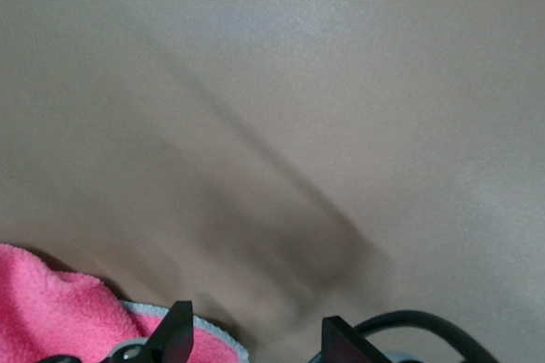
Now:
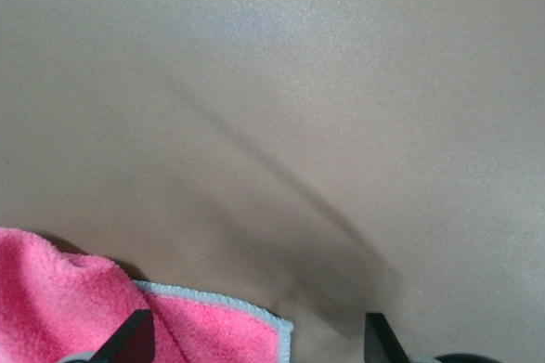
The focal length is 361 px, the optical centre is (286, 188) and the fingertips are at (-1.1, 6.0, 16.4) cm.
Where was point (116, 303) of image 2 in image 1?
[105, 314]
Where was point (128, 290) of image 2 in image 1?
[115, 302]
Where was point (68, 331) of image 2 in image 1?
[54, 342]
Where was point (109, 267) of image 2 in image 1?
[97, 282]
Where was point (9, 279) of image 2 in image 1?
out of view
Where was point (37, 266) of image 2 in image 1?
[28, 282]
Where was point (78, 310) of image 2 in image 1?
[67, 322]
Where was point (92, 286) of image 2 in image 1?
[84, 299]
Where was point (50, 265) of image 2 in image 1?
[41, 280]
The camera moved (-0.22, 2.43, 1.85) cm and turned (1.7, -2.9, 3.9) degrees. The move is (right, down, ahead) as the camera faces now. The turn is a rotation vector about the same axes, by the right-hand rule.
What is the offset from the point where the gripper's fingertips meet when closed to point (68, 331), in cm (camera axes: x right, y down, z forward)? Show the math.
In image 1: (54, 342)
Lens distortion: small
Without the rotation = (54, 342) rotated by (-1.7, 2.9, -3.9) degrees = (87, 365)
Shift in y = 365 - 331 = 34 px
Pixels from centre = 365 - 188 = 177 px
Depth = (focal length × move down - pixels from centre × move ahead) / shift = (361 × 2.43 - 177 × 1.85) / 34 = (877.23 - 327.45) / 34 = 549.78 / 34 = 16.2 cm
Right of the camera ≈ -9.9 cm
Down from the camera ≈ 6.6 cm
From the fingertips = (right, down, depth) - fingertips = (-9.9, 6.6, 16.2) - (-1.1, 6.0, 16.4) = (-8.8, 0.6, -0.2) cm
Is that point where the fingertips would close? no
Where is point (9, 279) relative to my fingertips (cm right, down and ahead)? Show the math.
In image 1: out of view, so can't triangulate
Depth by eye ≈ 15.7 cm
Right of the camera ≈ -12.2 cm
Down from the camera ≈ 4.1 cm
From the fingertips = (right, down, depth) - fingertips = (-12.2, 4.1, 15.7) - (-1.1, 6.0, 16.4) = (-11.1, -1.9, -0.7) cm
Is that point where the fingertips would close? no
